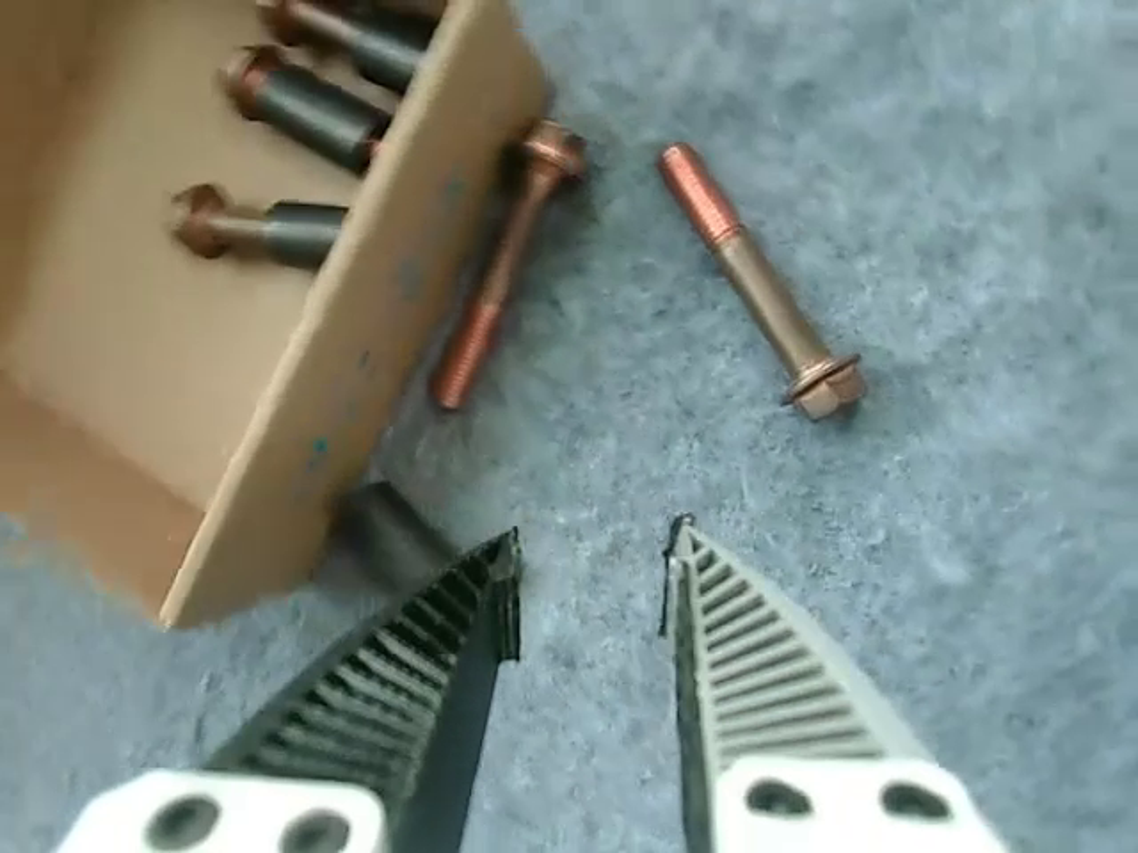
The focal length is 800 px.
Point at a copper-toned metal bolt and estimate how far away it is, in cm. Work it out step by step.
Location: (827, 382)
Edges: (712, 176), (836, 409)
Size in pixels = sqrt((836 - 712)**2 + (409 - 176)**2) = 264 px
Real size ~ 6.4 cm
Distance from the camera = focal length * real size / size in pixels = 800 * 6.4 / 264 = 19.4 cm
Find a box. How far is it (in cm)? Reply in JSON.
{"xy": [191, 400], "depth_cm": 23.7}
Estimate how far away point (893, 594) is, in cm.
18.6
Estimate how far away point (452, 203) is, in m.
0.192
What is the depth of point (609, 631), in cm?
20.5
